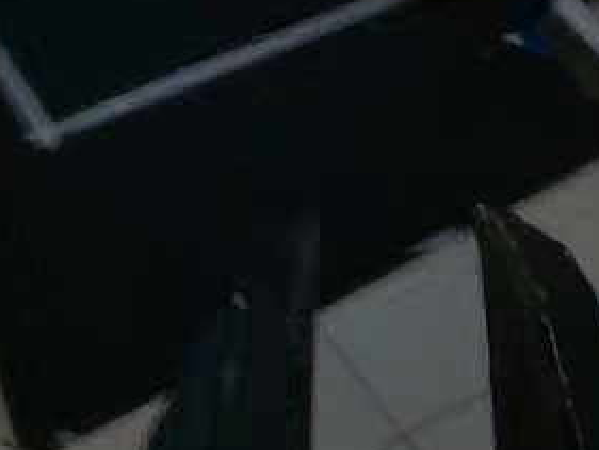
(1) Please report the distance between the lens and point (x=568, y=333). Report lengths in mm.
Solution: 81
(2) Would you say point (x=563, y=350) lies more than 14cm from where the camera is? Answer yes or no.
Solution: No.
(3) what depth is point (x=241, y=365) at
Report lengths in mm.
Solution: 81
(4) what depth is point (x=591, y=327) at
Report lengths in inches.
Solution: 3.2
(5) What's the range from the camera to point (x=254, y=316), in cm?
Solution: 8.6
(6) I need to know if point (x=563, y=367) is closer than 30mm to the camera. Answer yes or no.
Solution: No.
